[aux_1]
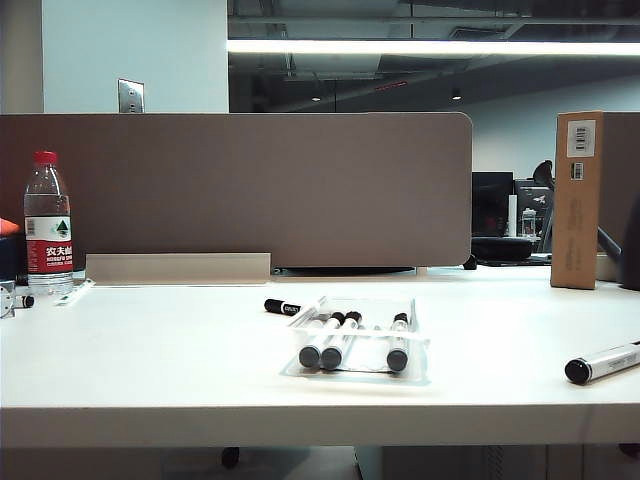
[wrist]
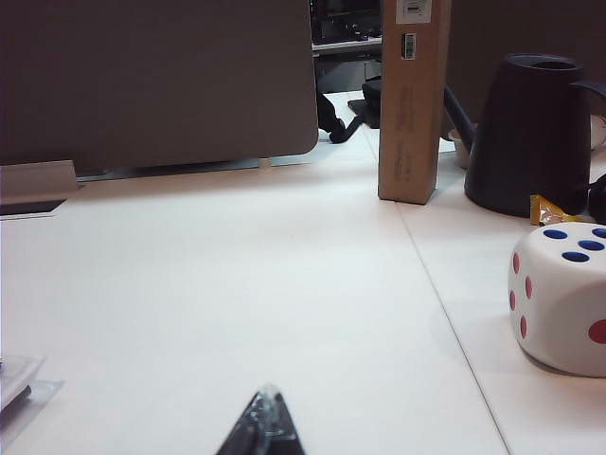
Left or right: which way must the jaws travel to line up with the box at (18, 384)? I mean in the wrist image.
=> Left.
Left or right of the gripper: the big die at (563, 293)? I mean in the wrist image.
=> Right.
